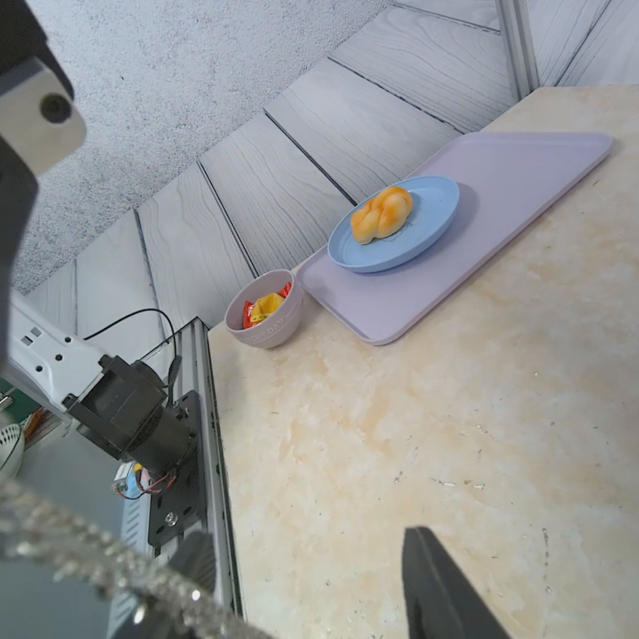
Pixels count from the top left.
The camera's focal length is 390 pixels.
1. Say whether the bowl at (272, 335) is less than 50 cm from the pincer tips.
Yes.
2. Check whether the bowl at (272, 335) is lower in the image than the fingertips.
No.
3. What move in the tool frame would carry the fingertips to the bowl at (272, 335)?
Left: 4.8 cm, down: 16.5 cm and forward: 38.0 cm.
